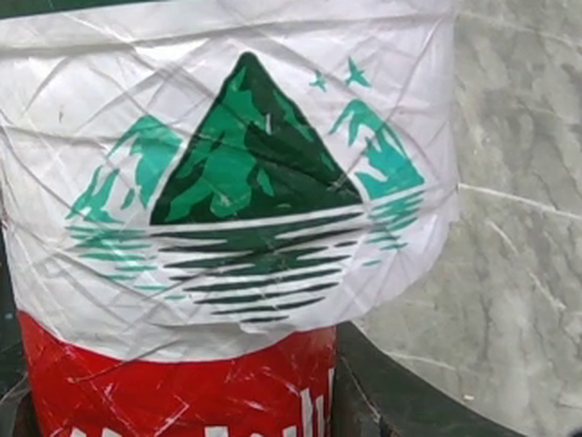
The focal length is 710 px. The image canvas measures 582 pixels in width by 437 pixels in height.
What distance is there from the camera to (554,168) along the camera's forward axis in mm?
307

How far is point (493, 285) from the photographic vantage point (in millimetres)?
296

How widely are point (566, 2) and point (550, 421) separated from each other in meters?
0.181

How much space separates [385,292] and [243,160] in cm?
2.3

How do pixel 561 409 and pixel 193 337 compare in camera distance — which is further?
pixel 561 409

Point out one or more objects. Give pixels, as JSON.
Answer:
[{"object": "clear bottle", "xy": [216, 209]}]

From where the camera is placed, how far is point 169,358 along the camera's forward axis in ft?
0.249

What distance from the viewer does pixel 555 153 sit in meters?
0.308

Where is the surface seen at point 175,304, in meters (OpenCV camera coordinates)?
(-0.012, 0.009, 0.073)

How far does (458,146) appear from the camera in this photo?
0.311 m

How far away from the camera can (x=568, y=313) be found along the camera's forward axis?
11.52 inches

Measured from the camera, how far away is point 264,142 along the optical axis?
0.069 meters

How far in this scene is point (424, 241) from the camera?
82mm

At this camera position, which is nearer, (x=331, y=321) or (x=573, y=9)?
(x=331, y=321)

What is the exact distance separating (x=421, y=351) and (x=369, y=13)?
237 mm

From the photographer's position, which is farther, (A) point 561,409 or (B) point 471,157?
(B) point 471,157

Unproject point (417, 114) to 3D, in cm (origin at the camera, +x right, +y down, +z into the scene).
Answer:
(1.3, -1.1, 7.7)

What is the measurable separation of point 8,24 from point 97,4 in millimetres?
11
